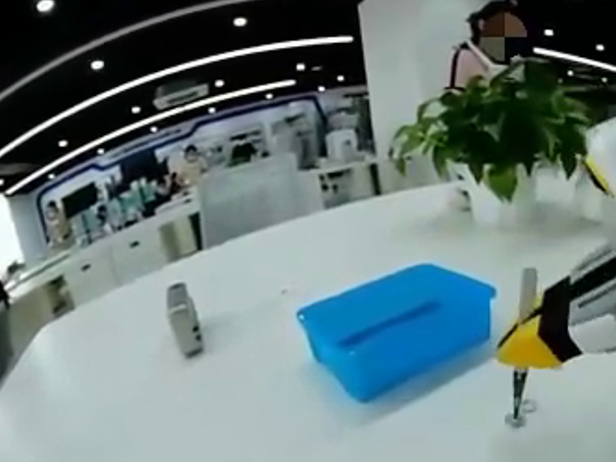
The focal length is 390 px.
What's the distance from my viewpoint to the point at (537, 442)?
About 20.6 centimetres.

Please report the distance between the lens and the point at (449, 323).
About 32.5 centimetres.

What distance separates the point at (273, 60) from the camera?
About 474.4 centimetres.

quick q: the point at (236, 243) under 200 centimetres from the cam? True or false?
True.

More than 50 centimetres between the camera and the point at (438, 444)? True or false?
False.

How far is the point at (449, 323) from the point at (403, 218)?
About 59.7 centimetres.

